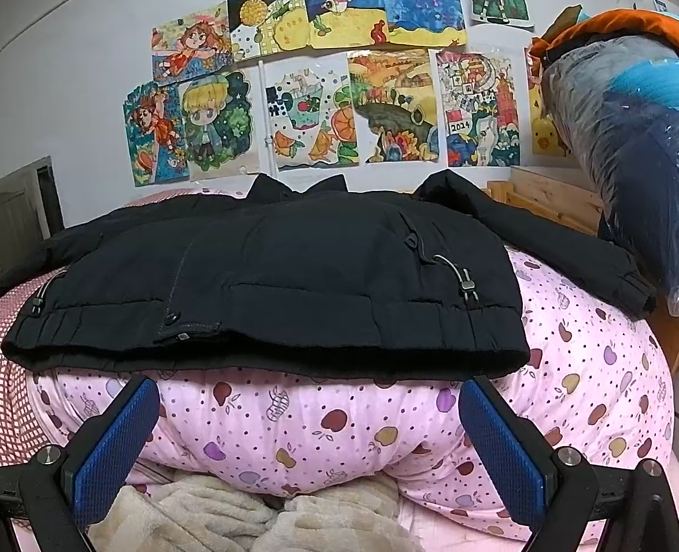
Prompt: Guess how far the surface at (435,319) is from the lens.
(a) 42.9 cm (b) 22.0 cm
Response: (b) 22.0 cm

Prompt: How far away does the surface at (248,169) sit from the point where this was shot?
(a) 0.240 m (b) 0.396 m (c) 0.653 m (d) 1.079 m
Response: (d) 1.079 m

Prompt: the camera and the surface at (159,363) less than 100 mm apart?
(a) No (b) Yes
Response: (a) No

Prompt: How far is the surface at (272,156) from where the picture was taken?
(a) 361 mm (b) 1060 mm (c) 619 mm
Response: (b) 1060 mm

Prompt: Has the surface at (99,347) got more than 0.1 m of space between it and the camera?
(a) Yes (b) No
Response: (a) Yes

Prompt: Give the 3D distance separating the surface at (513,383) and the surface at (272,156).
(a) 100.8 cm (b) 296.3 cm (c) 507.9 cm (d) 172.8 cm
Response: (a) 100.8 cm

